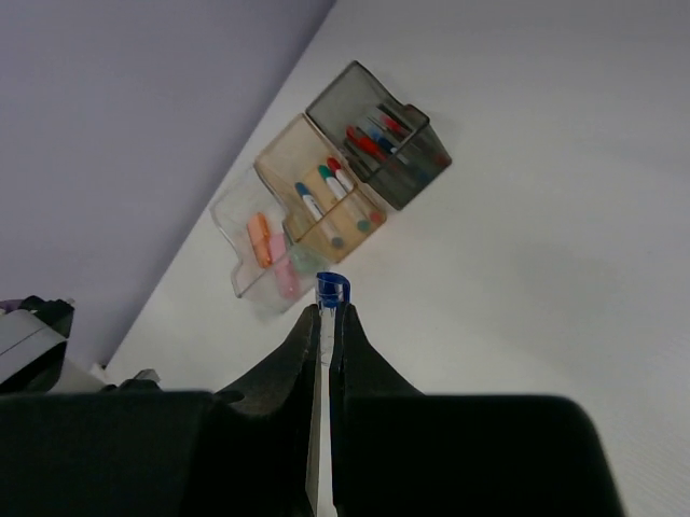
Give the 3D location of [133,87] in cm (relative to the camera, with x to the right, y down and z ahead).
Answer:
(-28.1, -22.8, 55.4)

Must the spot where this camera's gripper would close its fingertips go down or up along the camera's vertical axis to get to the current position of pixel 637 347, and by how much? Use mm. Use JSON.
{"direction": "down", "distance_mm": 35}

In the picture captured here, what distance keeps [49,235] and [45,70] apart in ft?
0.661

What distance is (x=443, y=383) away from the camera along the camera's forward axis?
330 millimetres

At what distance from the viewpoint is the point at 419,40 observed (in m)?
0.521

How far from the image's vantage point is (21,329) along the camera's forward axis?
0.163 metres

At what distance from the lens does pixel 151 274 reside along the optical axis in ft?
2.156

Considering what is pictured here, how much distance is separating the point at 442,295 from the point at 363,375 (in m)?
0.286

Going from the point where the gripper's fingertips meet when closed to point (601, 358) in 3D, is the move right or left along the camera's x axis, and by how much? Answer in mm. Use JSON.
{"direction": "right", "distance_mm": 172}

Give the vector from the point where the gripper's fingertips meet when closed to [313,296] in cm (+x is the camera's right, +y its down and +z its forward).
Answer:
(-3.0, 1.8, 30.0)

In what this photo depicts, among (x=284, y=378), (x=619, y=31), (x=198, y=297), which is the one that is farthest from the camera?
(x=198, y=297)

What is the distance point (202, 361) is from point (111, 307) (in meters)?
0.226

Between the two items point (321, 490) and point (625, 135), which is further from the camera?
point (625, 135)

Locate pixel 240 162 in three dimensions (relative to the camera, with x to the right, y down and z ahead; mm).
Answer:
(-161, -151, 645)

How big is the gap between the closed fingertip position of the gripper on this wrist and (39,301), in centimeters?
13.1

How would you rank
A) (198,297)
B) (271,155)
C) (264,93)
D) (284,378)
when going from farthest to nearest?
(264,93) > (198,297) > (271,155) > (284,378)

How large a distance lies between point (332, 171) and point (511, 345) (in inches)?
11.16

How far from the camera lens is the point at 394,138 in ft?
1.532

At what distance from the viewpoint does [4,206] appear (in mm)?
510

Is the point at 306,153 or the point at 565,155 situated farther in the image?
the point at 306,153

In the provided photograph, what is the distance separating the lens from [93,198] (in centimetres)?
56.9

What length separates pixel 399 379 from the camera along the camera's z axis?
85mm

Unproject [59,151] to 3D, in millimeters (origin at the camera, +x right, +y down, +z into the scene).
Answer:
(-358, -138, 525)

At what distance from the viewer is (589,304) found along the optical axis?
0.966 ft

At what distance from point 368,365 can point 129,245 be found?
2.037ft

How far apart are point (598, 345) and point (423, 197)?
203mm

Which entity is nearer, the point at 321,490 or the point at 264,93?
the point at 321,490
